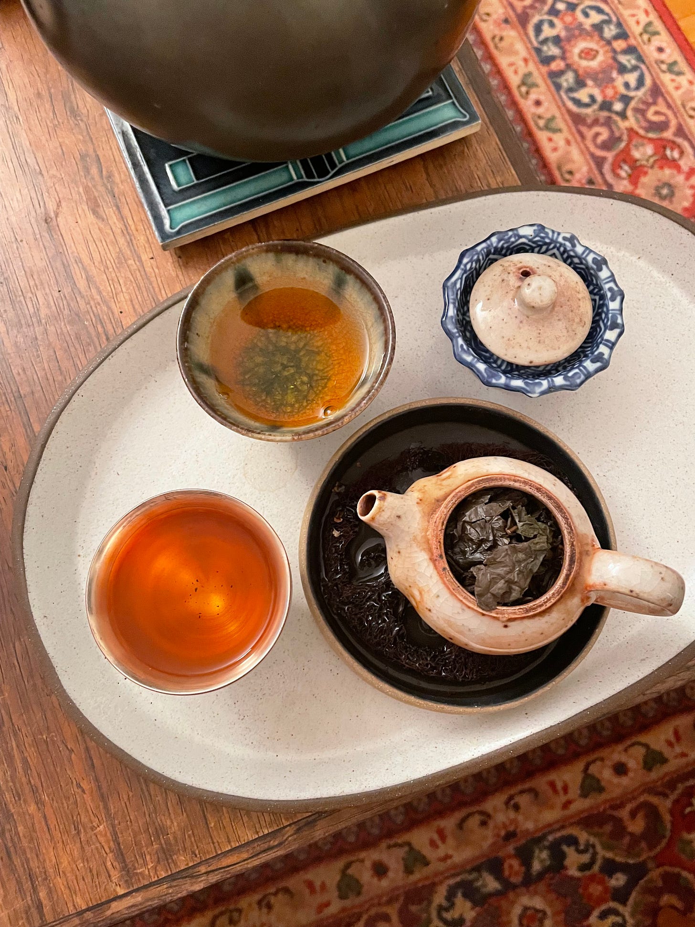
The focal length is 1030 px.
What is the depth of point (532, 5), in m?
0.606
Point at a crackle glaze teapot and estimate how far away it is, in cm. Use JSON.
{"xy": [508, 621], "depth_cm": 37.0}
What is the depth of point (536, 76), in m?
0.599
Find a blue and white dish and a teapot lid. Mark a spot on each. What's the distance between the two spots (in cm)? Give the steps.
Blue and white dish: pixel (550, 372), depth ≈ 43.8 cm
Teapot lid: pixel (530, 309), depth ≈ 42.7 cm
Gap in the image plane ≈ 2.7 cm
Depth gap = 43.8 - 42.7 = 1.1 cm
Straight-line distance = sqrt(gap in the image plane^2 + depth gap^2) = sqrt(2.7^2 + 1.1^2) = 2.9 cm
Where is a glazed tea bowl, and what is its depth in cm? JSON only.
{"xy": [416, 635], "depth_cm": 42.1}
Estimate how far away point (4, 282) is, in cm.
46.4
